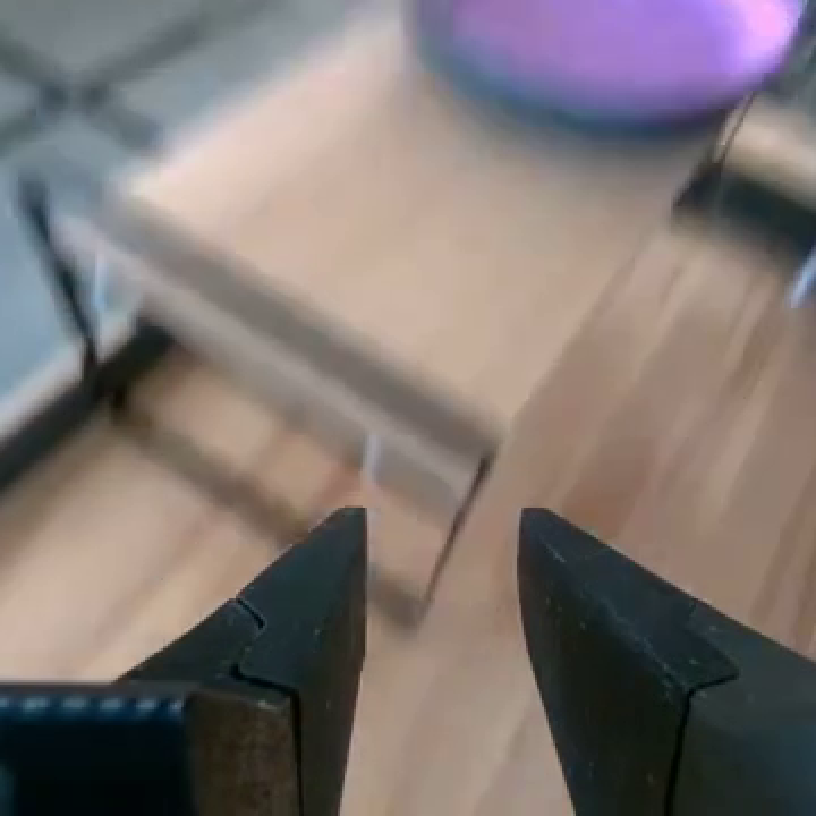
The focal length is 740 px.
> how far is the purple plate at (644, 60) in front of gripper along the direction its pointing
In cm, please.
Along the gripper's pointing direction, the purple plate at (644, 60) lies ahead of the fingertips by 28.2 cm.
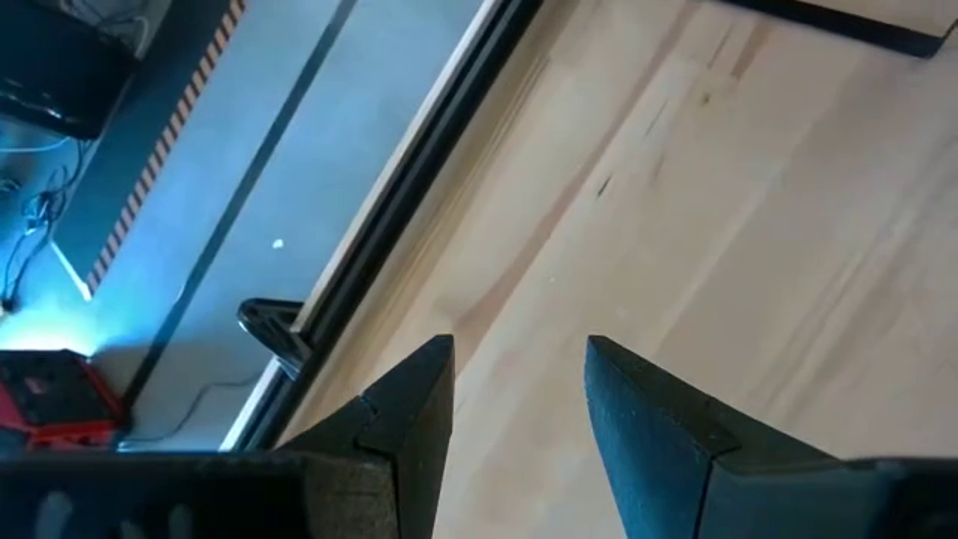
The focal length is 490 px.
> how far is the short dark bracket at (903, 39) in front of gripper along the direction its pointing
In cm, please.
Along the gripper's pointing direction, the short dark bracket at (903, 39) lies ahead of the fingertips by 16.4 cm.
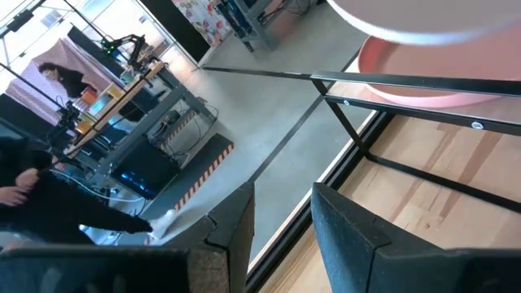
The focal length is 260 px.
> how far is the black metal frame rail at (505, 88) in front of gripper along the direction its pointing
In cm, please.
Along the gripper's pointing direction, the black metal frame rail at (505, 88) lies ahead of the fingertips by 6.6 cm.
